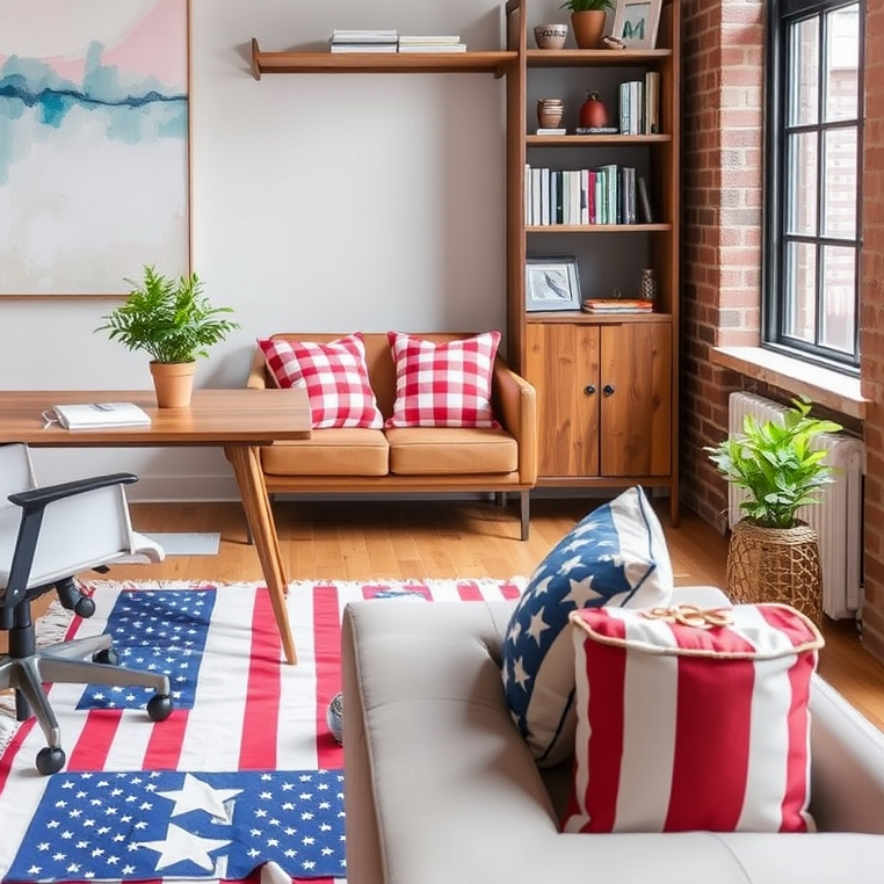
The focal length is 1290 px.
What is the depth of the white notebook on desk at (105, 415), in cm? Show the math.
Opposite edges: (50, 419), (148, 414)
Actual span ≈ 27.5 cm
Span in the image = √((148 - 50)² + (419 - 414)²) = 98 px
Distance = focal length × actual span / span in the image = 1290 × 27.5 / 98 = 362.0 cm
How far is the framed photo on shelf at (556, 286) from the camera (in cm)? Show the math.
Opposite edges: (525, 286), (580, 287)
Actual span ≈ 22.6 cm
Span in the image = √((580 - 525)² + (287 - 286)²) = 55 px
Distance = focal length × actual span / span in the image = 1290 × 22.6 / 55 = 530.1 cm
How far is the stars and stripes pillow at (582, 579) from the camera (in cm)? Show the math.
Opposite edges: (652, 506), (513, 721)
Actual span ≈ 34.9 cm
Span in the image = √((652 - 513)² + (721 - 506)²) = 256 px
Distance = focal length × actual span / span in the image = 1290 × 34.9 / 256 = 175.9 cm
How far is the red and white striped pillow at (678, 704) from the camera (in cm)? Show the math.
Opposite edges: (575, 717), (810, 717)
Actual span ≈ 26.6 cm
Span in the image = 810 - 575 = 235 px
Distance = focal length × actual span / span in the image = 1290 × 26.6 / 235 = 146.0 cm
